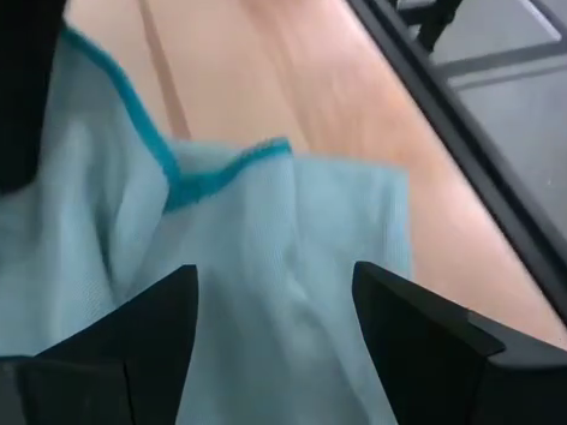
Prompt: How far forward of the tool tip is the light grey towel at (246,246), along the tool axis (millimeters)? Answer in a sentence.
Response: Looking down the gripper's axis, the fingertips are behind the light grey towel at (246,246) by 22 mm.

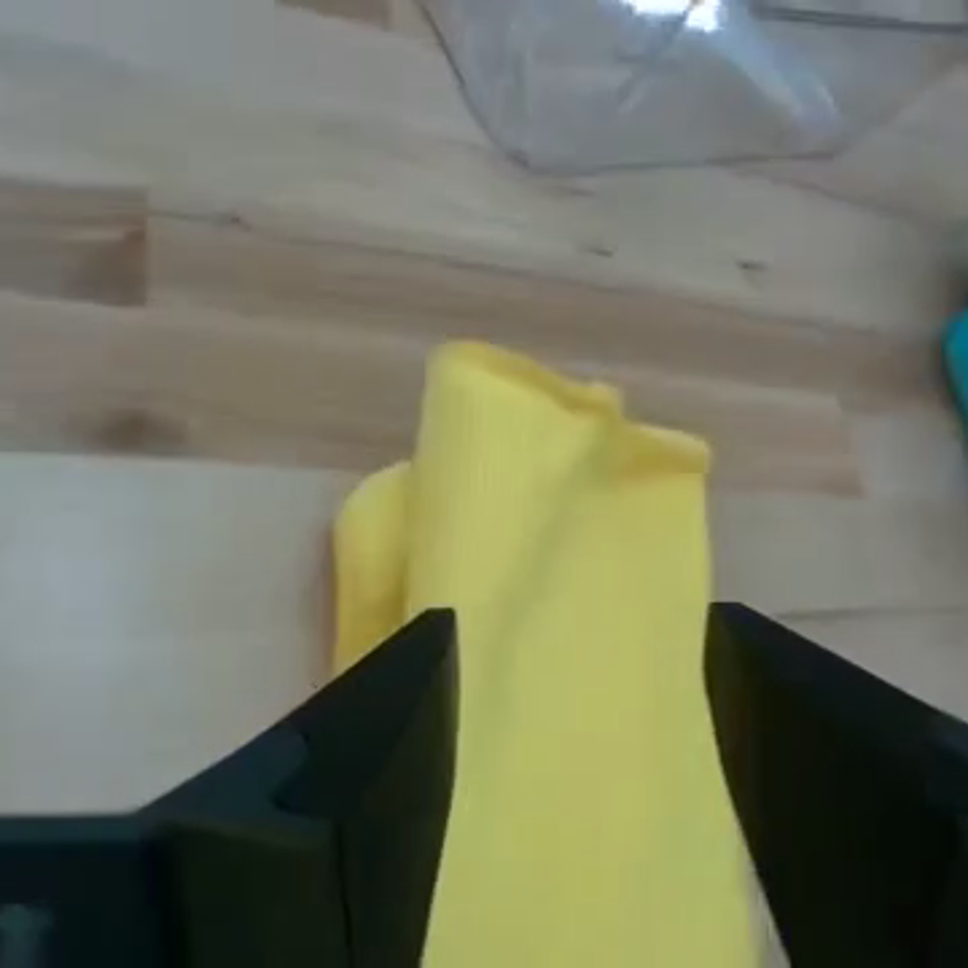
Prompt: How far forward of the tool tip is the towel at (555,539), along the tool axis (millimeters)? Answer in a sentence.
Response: Looking down the gripper's axis, the fingertips are behind the towel at (555,539) by 106 mm.

